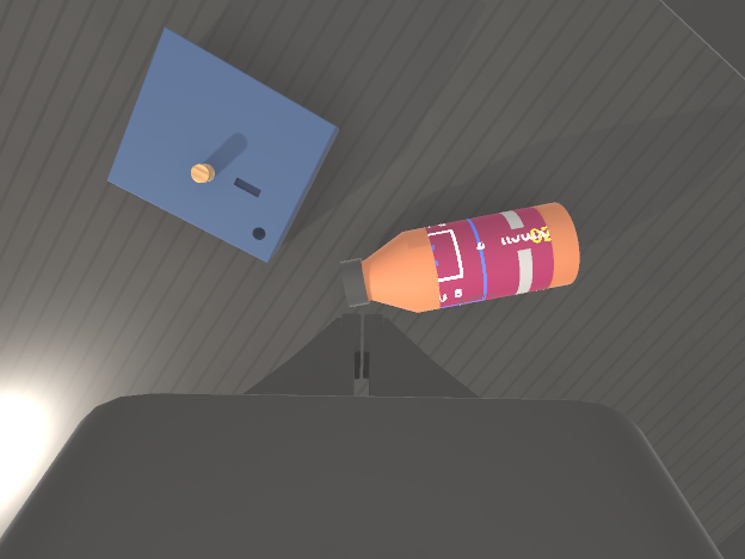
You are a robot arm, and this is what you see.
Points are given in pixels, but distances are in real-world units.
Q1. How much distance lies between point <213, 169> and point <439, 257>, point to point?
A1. 13.8 cm

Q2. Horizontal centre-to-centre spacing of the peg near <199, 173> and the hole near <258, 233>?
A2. 4.4 cm

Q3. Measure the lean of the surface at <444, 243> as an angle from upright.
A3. 43 deg

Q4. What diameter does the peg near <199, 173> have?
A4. 1.0 cm

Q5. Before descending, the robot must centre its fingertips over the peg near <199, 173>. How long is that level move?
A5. 9.4 cm

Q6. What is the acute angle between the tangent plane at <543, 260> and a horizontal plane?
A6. 2 deg

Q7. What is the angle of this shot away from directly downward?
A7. 16 deg

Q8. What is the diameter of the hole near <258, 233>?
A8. 0.8 cm

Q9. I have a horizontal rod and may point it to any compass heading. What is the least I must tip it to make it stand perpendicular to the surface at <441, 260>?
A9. 67 deg

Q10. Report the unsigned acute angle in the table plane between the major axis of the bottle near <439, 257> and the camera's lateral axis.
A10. 11 deg

